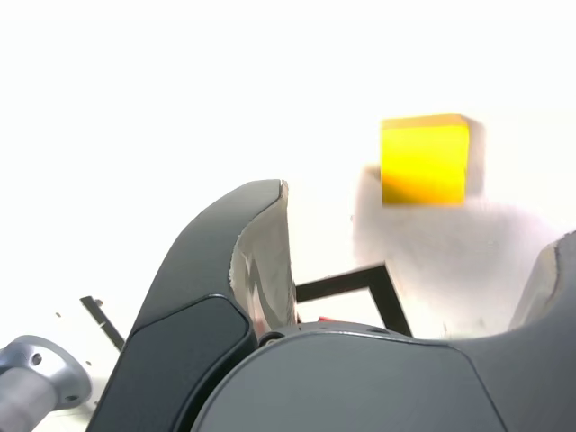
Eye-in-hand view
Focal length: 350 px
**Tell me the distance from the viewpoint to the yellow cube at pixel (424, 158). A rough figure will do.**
18 centimetres

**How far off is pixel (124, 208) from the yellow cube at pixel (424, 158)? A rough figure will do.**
22 centimetres

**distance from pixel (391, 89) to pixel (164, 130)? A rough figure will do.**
15 centimetres

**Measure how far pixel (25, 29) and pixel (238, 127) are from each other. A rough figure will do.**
16 centimetres

